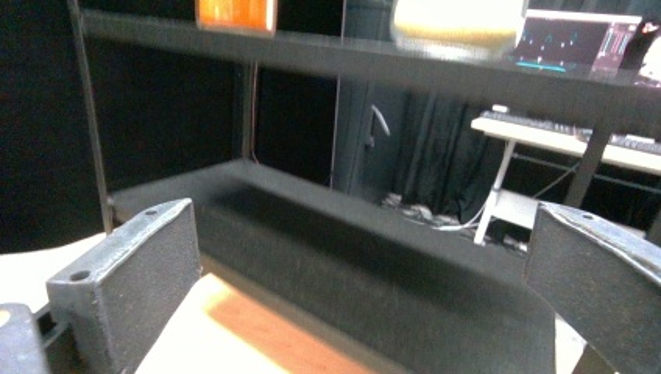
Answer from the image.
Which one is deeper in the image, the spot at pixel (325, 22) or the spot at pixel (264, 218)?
spot at pixel (325, 22)
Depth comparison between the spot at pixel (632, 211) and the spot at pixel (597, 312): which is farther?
spot at pixel (632, 211)
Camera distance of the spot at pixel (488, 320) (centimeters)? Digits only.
34.2
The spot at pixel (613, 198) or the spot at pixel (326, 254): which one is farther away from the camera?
spot at pixel (613, 198)
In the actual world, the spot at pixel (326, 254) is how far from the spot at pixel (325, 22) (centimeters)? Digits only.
108.2
